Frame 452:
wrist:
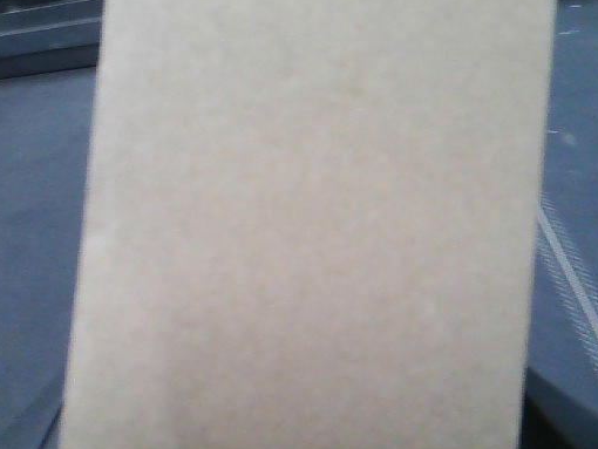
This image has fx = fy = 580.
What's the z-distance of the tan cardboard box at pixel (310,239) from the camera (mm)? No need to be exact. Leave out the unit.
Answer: 73
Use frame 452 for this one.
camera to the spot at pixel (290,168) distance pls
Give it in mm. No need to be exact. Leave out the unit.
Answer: 73
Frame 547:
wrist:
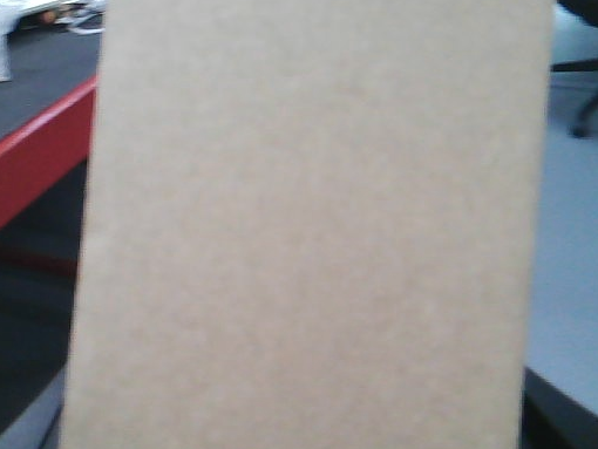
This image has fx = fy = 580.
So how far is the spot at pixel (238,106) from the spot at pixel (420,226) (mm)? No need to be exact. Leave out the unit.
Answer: 27
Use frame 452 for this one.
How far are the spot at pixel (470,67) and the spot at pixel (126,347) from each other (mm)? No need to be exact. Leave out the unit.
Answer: 56
